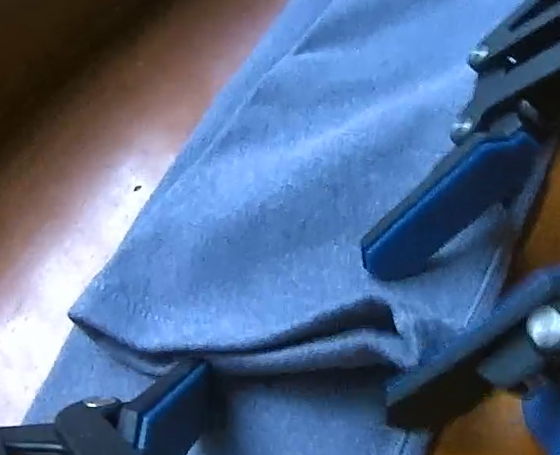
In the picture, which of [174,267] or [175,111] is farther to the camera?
[175,111]

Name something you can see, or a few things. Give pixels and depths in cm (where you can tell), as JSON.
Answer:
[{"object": "folded blue garment", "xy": [355, 132], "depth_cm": 21.8}, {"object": "tabletop", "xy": [52, 243]}]

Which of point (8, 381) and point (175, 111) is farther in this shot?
point (175, 111)

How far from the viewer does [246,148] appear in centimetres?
22.6

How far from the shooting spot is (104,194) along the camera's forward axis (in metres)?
0.236

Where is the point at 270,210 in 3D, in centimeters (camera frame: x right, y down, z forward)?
(-0.3, -0.6, 19.9)

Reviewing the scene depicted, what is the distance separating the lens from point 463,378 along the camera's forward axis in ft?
0.395

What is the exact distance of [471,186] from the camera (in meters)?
0.153

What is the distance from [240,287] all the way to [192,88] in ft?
0.401

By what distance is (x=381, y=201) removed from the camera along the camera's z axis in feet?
0.674

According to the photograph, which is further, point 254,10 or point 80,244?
point 254,10

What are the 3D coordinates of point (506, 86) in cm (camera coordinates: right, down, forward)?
(5.7, -3.6, 14.2)

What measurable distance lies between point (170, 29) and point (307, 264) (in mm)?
179

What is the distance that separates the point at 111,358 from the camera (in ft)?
0.568

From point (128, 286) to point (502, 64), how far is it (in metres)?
0.129

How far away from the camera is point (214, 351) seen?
0.536ft

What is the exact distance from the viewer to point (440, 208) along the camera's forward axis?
159 millimetres

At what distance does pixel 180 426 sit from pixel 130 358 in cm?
4.5
